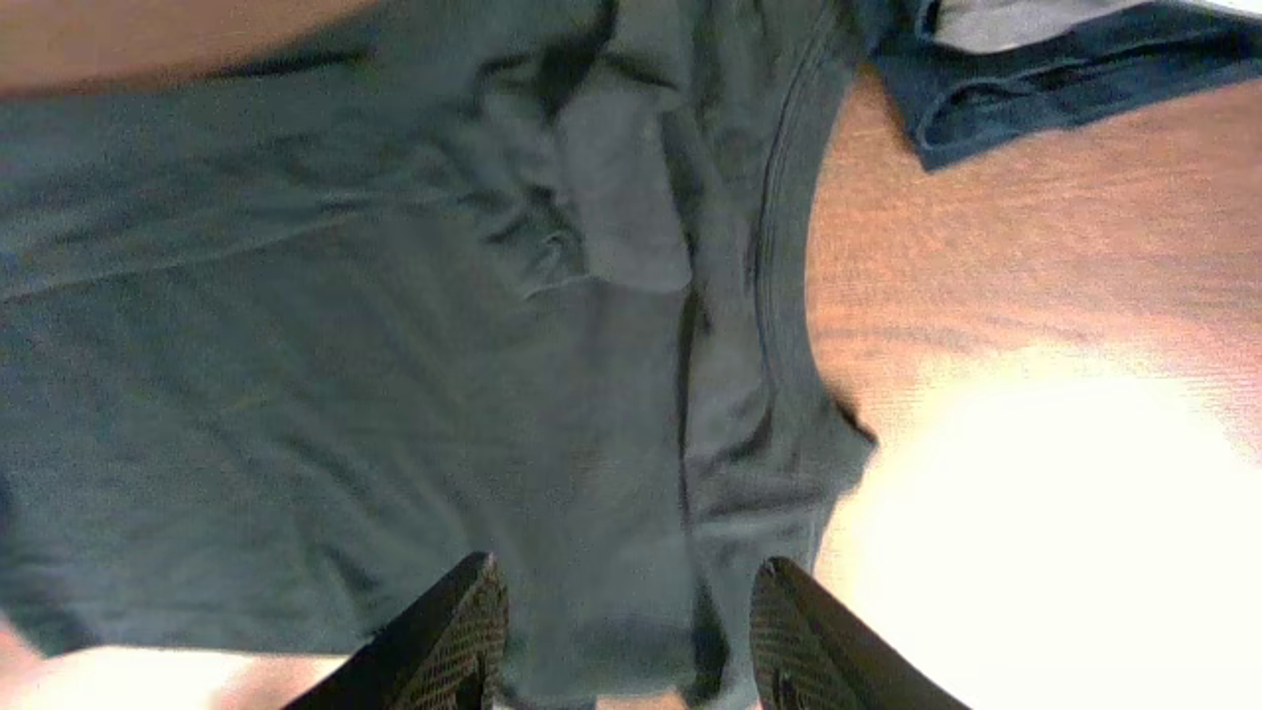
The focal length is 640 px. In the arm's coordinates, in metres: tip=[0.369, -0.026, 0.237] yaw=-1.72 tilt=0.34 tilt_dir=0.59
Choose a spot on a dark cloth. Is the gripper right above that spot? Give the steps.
Dark cloth: at (1154, 52)
Going straight down, the gripper lands at: (739, 340)
Error right in the picture ~ 0.157 m
Error up in the picture ~ 0.124 m
Picture right, in the arm's axes = (cos(yaw), sin(yaw)) = (cos(-1.72), sin(-1.72)) = (-0.149, -0.989)
Picture up, in the arm's axes = (-sin(yaw), cos(yaw)) = (0.989, -0.149)
Move = error right * picture right + error up * picture up = 0.157 * (-0.149, -0.989) + 0.124 * (0.989, -0.149) = (0.099, -0.174) m
New position = tip + move = (0.369, -0.026) + (0.099, -0.174) = (0.468, -0.200) m
Length of the move = sqrt(0.099**2 + (-0.174)**2) = 0.200 m
Lined up (within 0.02 m)? 0.200 >= 0.02, so no
